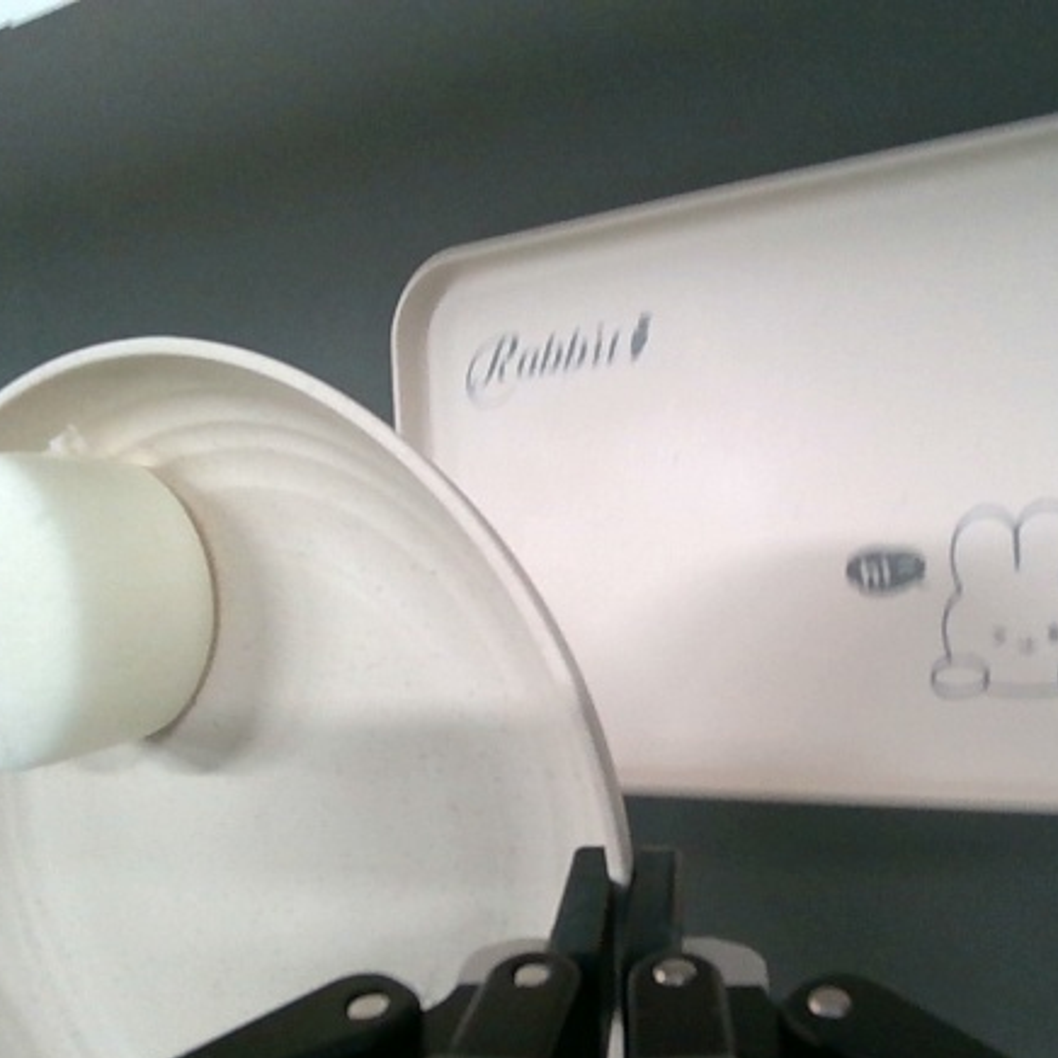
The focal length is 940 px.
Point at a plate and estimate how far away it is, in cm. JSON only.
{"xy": [838, 447], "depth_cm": 33.0}
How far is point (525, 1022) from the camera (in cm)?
11.0
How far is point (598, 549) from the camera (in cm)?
36.6
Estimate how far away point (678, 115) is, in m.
0.351
